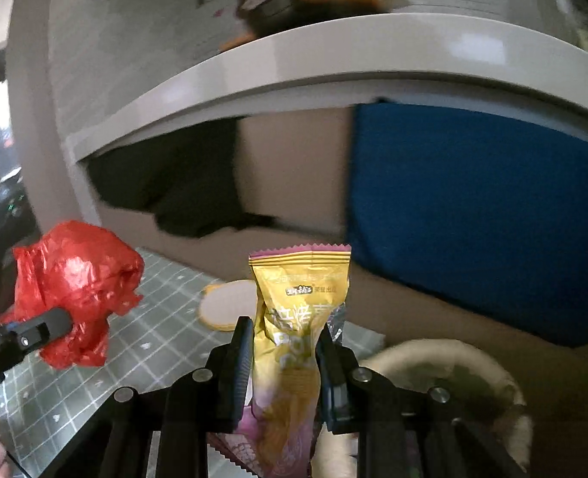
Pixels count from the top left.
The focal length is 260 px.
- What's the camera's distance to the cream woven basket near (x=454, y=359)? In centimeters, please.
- 24.7 cm.
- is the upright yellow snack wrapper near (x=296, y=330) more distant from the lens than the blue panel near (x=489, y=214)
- No.
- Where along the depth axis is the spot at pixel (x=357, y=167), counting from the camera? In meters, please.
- 0.245 m.
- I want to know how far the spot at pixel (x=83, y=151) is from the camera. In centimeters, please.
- 59.0 cm.
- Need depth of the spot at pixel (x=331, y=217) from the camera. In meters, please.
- 0.301 m.
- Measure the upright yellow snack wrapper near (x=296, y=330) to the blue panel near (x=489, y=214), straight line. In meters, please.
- 0.207 m.
